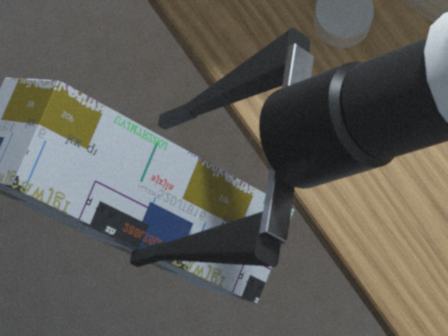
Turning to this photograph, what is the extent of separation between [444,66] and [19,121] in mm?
269

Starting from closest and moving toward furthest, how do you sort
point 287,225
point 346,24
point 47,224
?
1. point 287,225
2. point 346,24
3. point 47,224

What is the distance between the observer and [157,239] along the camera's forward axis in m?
0.76

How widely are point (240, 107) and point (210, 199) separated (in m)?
0.16

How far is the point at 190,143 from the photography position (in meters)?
1.71

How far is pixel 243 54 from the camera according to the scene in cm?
93.5

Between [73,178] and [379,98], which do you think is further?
[73,178]

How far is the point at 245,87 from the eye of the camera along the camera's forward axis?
2.407ft

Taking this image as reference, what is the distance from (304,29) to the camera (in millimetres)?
941

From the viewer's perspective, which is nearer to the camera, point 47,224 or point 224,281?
point 224,281

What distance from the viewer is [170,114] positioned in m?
0.79

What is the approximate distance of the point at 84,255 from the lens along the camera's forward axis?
1.66 meters

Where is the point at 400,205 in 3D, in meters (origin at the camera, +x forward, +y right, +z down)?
(0.903, 0.129, 0.027)

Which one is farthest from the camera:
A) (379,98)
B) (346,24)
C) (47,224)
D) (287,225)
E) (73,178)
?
(47,224)

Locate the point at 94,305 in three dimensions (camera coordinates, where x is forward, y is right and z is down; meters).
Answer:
(1.641, -0.172, 0.182)

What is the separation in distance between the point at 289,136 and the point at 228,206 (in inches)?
5.75

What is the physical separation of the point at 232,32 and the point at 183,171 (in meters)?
0.21

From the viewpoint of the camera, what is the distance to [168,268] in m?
0.81

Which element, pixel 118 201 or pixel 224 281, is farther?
pixel 224 281

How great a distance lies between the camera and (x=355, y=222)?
2.950 feet

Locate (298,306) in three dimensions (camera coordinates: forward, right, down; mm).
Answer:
(1642, 99, 183)
